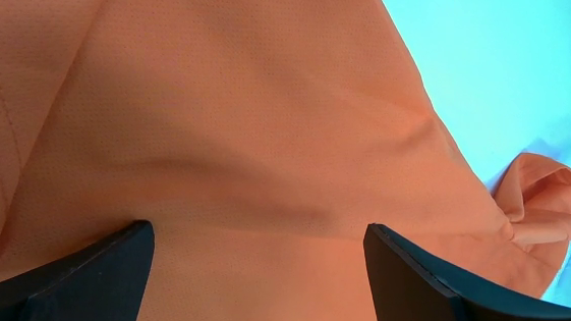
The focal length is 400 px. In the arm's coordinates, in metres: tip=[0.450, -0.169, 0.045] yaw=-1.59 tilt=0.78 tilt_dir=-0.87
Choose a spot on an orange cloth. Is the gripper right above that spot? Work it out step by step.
Orange cloth: at (219, 88)
Where the gripper would land: (226, 210)
Offset right in the picture ≈ -0.001 m
Offset up in the picture ≈ 0.050 m
Picture right, in the arm's axes = (cos(yaw), sin(yaw)) = (cos(-1.59), sin(-1.59)) = (-0.019, -1.000)
Picture up, in the arm's axes = (-sin(yaw), cos(yaw)) = (1.000, -0.019)
Move = offset right · picture right + offset up · picture up = -0.001 · (-0.019, -1.000) + 0.050 · (1.000, -0.019) = (0.050, 0.000) m
Target = tip + move = (0.450, -0.169) + (0.050, 0.000) = (0.500, -0.169) m
Distance to move = √(0.050² + 0.000²) = 0.050 m
Lined up (within 0.02 m)? 0.050 ≥ 0.02, so no
